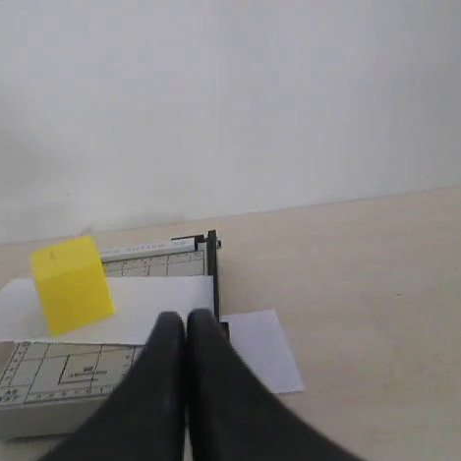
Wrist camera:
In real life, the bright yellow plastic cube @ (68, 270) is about 8 cm long.
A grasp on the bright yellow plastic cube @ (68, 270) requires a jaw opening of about 6 cm.
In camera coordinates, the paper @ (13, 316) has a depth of 49 cm.
